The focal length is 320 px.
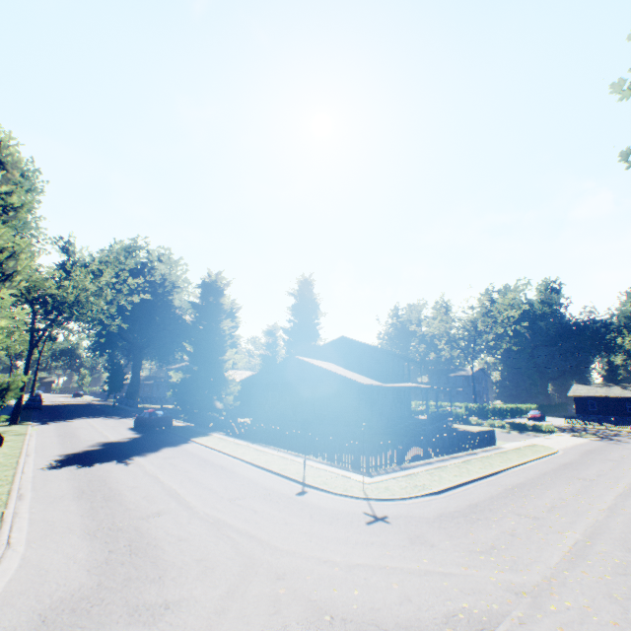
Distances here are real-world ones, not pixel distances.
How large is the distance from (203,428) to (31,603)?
24.4 meters

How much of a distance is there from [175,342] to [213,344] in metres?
35.7

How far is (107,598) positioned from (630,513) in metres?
15.3

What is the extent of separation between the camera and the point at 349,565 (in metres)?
6.88

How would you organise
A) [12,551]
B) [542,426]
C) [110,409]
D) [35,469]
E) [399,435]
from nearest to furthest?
[12,551] < [35,469] < [399,435] < [542,426] < [110,409]

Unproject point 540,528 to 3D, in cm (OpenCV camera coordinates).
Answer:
(654, 619, 916)

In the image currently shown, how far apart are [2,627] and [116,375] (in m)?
55.2

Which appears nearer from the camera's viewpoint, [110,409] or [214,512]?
[214,512]

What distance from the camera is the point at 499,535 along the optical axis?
338 inches

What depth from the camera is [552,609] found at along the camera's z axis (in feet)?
18.6

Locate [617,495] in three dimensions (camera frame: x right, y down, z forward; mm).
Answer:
(12107, 7209, 12641)

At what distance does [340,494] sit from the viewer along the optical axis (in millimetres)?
11492

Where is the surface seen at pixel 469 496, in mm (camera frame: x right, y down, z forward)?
(5857, 6868, 11977)

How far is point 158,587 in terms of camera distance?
19.4ft

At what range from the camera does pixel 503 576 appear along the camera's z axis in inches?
262

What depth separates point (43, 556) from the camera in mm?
6859

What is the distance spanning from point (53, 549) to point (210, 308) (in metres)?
25.7

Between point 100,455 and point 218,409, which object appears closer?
point 100,455

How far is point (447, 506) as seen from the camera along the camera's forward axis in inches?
424

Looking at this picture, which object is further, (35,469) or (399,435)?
(399,435)

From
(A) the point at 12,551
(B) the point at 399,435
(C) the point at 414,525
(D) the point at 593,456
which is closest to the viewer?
(A) the point at 12,551

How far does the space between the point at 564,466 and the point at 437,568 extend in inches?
628

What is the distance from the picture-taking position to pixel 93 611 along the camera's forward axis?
17.1ft
